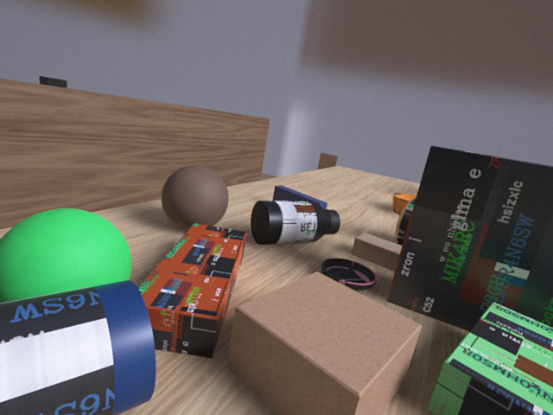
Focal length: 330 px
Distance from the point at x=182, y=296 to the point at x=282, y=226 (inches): 6
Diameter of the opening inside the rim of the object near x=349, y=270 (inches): 2
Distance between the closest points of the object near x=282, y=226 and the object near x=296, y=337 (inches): 4
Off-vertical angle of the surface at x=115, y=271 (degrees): 13
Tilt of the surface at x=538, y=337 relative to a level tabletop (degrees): 0
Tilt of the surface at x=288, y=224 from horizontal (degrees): 74
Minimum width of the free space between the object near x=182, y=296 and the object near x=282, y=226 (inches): 1
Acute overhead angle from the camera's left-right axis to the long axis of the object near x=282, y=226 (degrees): 27
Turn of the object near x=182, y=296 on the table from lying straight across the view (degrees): 88
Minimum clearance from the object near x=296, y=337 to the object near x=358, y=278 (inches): 2
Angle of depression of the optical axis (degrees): 15
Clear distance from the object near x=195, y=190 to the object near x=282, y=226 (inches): 1
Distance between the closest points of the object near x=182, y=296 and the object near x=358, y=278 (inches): 3
